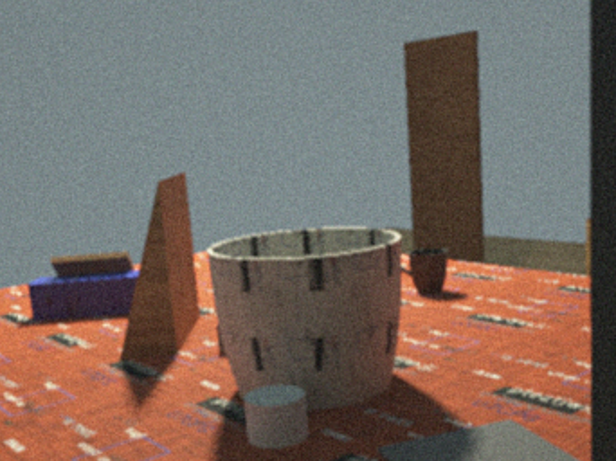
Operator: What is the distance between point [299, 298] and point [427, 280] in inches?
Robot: Approximately 14.9 inches.
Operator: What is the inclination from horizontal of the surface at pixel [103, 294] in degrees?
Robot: Approximately 90°.
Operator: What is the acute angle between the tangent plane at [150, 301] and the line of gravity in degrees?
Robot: Approximately 0°.
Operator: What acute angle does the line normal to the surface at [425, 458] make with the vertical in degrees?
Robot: Approximately 0°.
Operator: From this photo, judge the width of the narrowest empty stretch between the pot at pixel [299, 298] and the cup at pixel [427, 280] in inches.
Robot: Approximately 9.1 inches.
